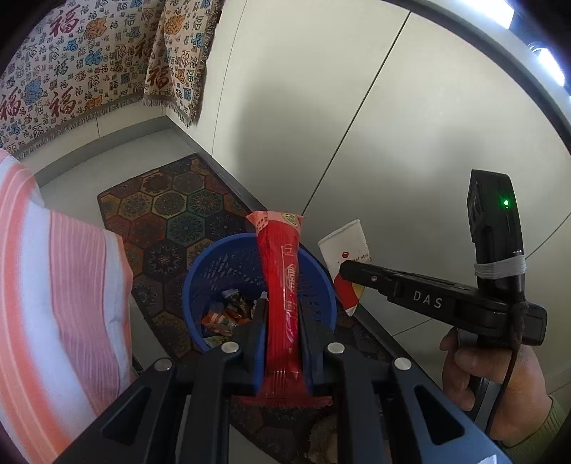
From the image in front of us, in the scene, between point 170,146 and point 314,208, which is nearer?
point 314,208

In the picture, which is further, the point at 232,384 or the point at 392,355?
the point at 392,355

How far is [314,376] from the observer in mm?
67

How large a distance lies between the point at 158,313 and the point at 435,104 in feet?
2.378

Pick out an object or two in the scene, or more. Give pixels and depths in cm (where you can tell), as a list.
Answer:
- pink-and-white striped table [54, 286]
- long red snack wrapper [282, 278]: 11.4 cm
- patterned cloth [71, 71]
- cup [348, 250]
- blue trash basket [214, 264]: 43.6 cm

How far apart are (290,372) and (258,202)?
656 mm

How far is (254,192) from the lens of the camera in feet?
2.287

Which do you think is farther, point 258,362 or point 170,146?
point 170,146

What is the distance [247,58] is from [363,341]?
890 mm

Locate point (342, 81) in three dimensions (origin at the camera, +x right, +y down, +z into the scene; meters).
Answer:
(0.116, -0.296, 0.311)

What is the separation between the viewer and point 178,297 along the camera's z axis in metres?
0.511

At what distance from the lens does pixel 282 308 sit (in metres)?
0.105

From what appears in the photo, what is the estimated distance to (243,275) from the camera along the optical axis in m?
0.510

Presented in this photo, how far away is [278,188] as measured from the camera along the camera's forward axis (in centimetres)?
60.2

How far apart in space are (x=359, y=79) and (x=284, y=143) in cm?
25.3

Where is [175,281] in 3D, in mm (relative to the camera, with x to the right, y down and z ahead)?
(-277, 108, 527)

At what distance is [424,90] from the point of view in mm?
226

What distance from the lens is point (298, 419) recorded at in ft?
1.386
